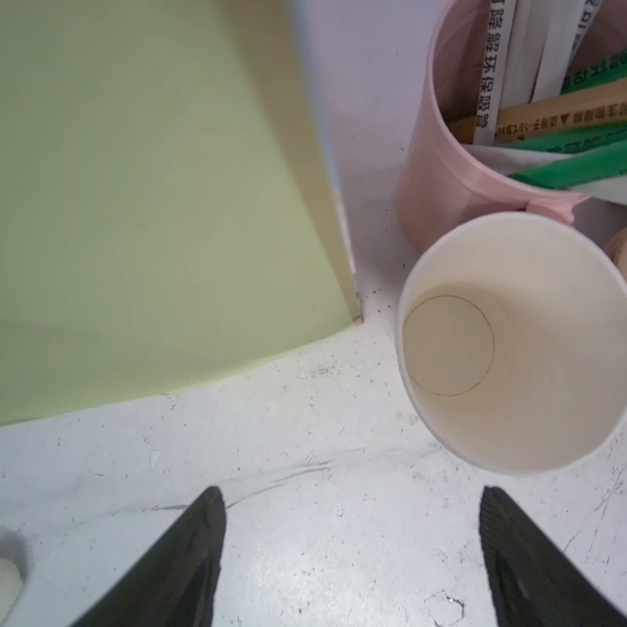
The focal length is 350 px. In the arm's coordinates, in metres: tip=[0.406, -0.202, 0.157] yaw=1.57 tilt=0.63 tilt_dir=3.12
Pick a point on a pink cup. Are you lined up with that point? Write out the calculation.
Pink cup: at (450, 190)
Where the gripper would land, going straight down: (350, 430)
Gap right in the picture ≈ 0.044 m
Gap up in the picture ≈ 0.109 m
Picture right, in the arm's axes = (cos(yaw), sin(yaw)) = (cos(1.57), sin(1.57)) = (0.001, 1.000)
Picture up, in the arm's axes = (-sin(yaw), cos(yaw)) = (-1.000, 0.001)
Move = gap right × picture right + gap up × picture up = 0.044 × (0.001, 1.000) + 0.109 × (-1.000, 0.001) = (-0.109, 0.044) m
New position = tip + move = (0.406, -0.202) + (-0.109, 0.044) = (0.297, -0.158) m
Distance to move = √((-0.109)² + 0.044²) = 0.118 m
Lined up (within 0.02 m)? 0.118 ≥ 0.02, so no
